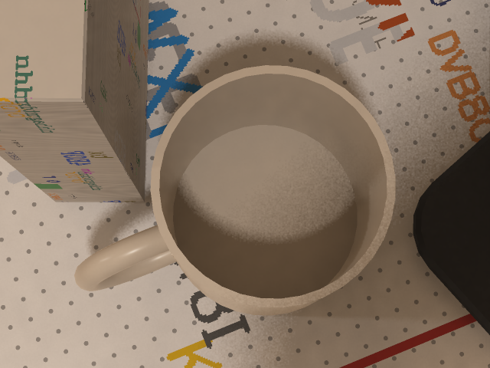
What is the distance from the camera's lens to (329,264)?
1.383 ft

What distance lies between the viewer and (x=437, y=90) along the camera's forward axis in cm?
43.8

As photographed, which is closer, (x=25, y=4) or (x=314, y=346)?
(x=25, y=4)

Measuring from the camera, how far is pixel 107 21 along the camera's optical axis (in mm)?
297

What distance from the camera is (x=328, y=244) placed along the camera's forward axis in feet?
1.387

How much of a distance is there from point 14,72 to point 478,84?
0.246 metres

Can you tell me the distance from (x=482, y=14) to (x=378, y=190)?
0.125 m

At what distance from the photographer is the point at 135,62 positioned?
38.4 cm

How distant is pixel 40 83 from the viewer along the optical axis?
252 mm

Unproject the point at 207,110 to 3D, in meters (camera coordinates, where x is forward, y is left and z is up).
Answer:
(0.372, 0.014, 0.027)

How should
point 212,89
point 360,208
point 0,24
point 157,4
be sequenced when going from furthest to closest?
1. point 157,4
2. point 360,208
3. point 212,89
4. point 0,24

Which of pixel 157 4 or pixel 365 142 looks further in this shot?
pixel 157 4

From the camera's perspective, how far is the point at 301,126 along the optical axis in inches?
16.55

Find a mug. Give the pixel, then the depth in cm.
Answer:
(261,194), 42.6 cm

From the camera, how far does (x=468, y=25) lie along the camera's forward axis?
1.454 feet

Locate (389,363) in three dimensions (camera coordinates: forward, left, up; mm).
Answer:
(419, -60, -75)

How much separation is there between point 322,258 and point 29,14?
0.202 meters

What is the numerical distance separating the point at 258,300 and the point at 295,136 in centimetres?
11.1
